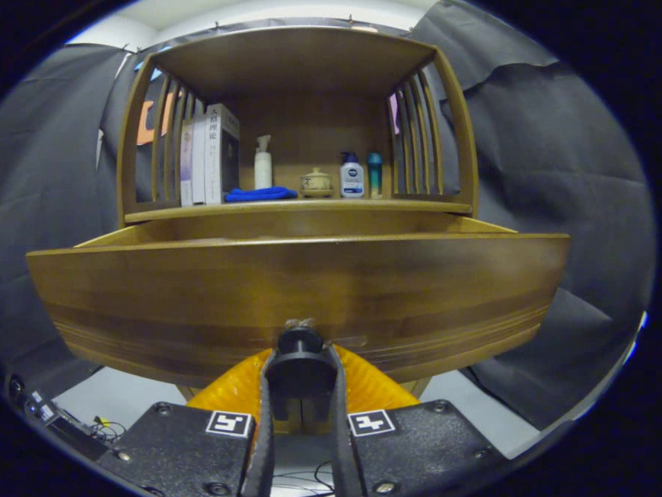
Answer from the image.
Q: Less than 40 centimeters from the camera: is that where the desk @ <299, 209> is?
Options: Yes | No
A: Yes
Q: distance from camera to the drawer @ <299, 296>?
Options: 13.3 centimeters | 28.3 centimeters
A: 13.3 centimeters
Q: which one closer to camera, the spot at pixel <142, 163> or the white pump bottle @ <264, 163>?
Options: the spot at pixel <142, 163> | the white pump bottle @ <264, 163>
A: the white pump bottle @ <264, 163>
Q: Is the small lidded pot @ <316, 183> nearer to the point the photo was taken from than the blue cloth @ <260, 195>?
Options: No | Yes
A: No
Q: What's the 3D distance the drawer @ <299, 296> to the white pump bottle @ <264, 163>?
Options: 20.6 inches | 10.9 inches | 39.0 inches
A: 20.6 inches
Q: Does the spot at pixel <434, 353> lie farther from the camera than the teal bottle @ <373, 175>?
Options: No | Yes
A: No
